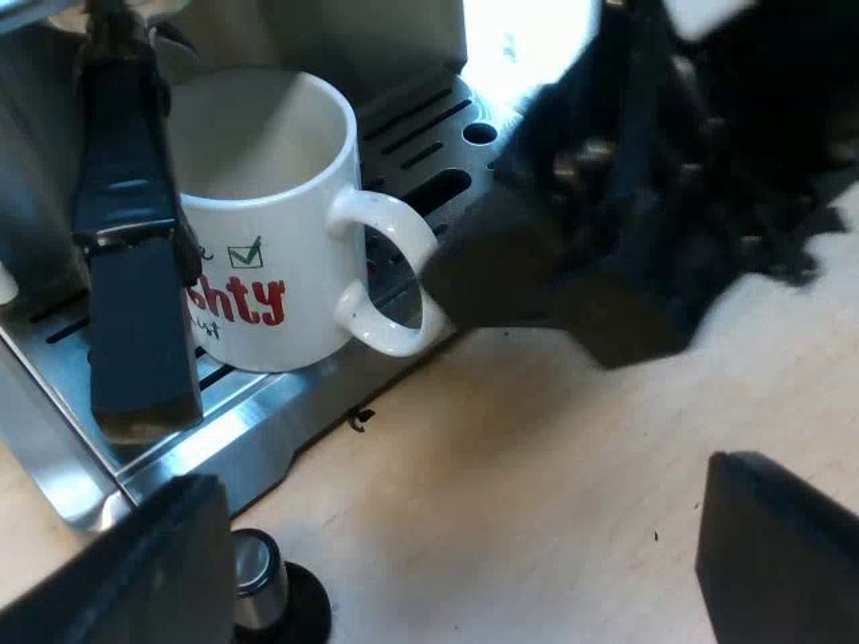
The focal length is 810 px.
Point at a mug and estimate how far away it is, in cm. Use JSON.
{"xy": [269, 222], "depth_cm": 27.5}
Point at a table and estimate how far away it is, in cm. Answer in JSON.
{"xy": [537, 456], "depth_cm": 38.5}
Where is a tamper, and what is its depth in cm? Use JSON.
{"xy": [262, 591], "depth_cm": 27.6}
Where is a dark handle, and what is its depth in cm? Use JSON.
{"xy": [128, 269], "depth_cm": 18.8}
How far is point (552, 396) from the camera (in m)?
0.407
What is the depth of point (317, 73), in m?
0.413
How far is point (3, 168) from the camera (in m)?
0.314
